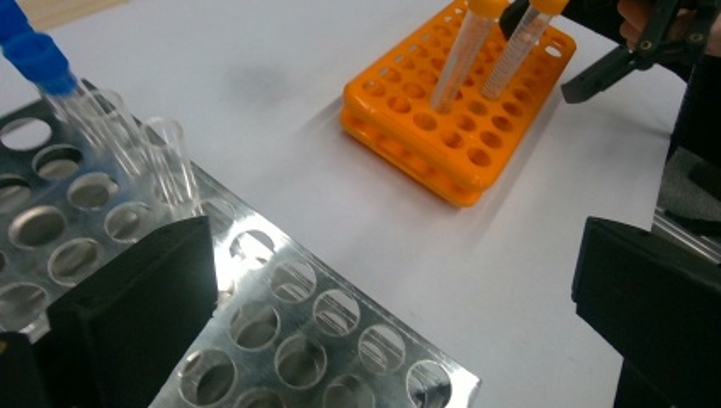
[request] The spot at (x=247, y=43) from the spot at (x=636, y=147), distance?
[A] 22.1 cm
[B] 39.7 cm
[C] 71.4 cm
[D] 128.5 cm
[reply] [B] 39.7 cm
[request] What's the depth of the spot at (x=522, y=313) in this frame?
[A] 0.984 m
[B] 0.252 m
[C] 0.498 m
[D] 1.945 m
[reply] [B] 0.252 m
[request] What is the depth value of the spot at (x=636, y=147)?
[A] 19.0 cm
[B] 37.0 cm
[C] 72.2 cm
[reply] [B] 37.0 cm
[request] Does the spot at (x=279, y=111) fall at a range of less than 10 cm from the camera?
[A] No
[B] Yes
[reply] [A] No
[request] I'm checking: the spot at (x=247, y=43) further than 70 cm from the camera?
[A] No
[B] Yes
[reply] [A] No
